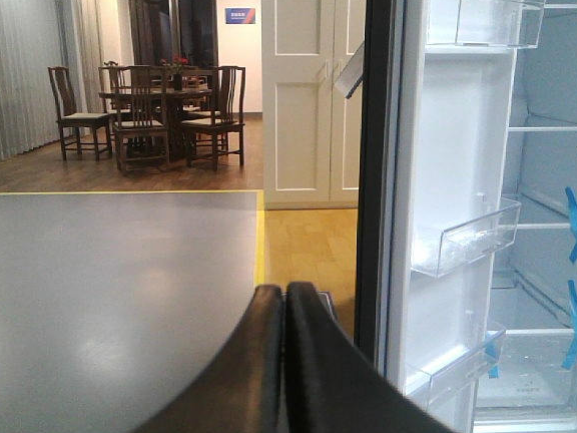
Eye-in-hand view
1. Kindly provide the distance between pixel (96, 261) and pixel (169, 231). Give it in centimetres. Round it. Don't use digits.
forty-five centimetres
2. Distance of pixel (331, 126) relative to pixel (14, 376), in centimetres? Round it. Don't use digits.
two hundred thirty-nine centimetres
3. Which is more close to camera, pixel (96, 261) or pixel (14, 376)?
pixel (14, 376)
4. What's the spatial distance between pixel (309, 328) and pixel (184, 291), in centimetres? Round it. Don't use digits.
two hundred sixteen centimetres
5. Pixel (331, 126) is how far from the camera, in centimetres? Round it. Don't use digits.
three hundred forty centimetres
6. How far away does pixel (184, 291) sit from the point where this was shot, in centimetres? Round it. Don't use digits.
two hundred eighteen centimetres
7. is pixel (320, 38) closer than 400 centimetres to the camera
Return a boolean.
true
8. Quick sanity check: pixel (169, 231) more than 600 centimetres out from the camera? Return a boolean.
false
